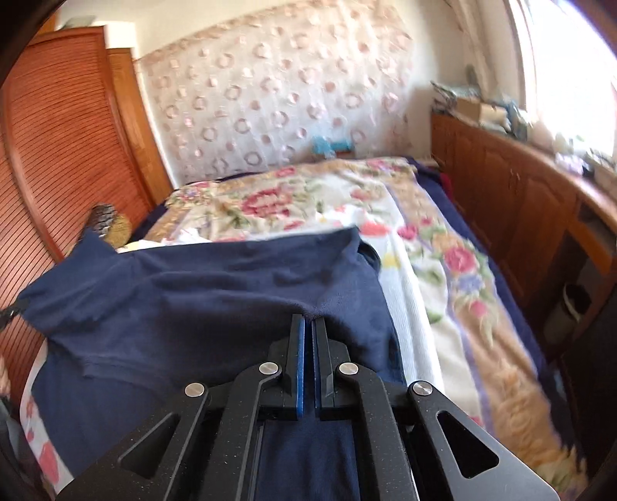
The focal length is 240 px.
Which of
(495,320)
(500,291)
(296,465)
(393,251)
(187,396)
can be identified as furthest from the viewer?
(500,291)

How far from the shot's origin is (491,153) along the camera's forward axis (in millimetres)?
876

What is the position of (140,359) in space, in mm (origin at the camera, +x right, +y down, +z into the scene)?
(-170, 97, 185)

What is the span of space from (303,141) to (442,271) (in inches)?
62.23

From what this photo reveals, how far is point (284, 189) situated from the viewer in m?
1.053

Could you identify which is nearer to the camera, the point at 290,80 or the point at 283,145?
the point at 290,80

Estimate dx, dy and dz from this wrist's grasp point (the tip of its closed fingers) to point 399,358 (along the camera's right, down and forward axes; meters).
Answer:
(0.068, 0.035, 0.032)

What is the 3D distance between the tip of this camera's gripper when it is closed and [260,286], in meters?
0.111

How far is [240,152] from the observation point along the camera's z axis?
1.792 m

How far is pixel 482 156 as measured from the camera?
96.5 centimetres

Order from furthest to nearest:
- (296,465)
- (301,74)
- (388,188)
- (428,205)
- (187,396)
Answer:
(301,74) → (388,188) → (428,205) → (296,465) → (187,396)

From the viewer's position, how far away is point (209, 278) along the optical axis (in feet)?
0.804

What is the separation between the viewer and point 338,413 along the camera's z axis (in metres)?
0.065

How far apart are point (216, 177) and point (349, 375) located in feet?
7.223

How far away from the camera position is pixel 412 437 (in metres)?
0.054

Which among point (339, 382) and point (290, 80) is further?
point (290, 80)

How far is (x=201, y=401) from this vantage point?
61mm

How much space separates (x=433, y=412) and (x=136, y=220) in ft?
4.587

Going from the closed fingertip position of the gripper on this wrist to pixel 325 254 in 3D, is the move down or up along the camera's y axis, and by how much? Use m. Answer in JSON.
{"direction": "up", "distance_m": 0.046}

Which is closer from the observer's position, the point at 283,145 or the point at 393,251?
the point at 393,251

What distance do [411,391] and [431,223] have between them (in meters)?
0.762

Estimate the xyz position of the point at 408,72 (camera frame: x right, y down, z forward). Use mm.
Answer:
(768, -1445, 1247)

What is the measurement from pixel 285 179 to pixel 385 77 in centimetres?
119.2

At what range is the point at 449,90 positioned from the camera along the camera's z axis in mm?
1078

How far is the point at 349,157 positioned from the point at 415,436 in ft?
5.649

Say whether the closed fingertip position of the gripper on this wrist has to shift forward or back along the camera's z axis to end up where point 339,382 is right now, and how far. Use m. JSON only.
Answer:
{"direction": "back", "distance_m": 0.054}

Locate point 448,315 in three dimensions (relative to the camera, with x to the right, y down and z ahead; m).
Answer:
(0.309, 0.113, 0.449)
